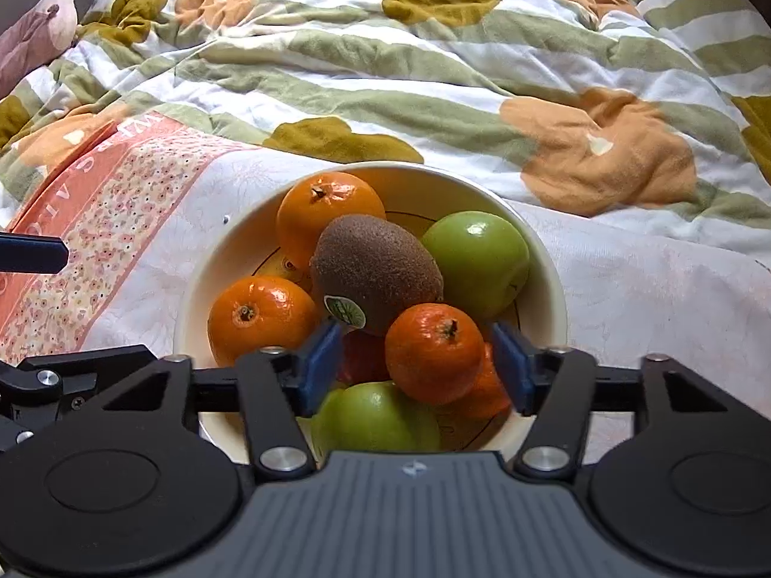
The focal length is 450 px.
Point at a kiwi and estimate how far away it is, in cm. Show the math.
Pixel: (371, 270)
Endpoints: (316, 246), (427, 302)
Size in the image = sqrt((427 - 316)**2 + (302 - 246)**2) = 124 px
True size ~ 5.5 cm
Distance = focal length * true size / size in the image = 450 * 5.5 / 124 = 20.0 cm
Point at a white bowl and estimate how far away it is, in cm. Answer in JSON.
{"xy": [418, 195], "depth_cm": 27.0}
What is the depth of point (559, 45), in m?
0.65
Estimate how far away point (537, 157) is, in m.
0.55
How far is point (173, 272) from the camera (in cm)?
27.8
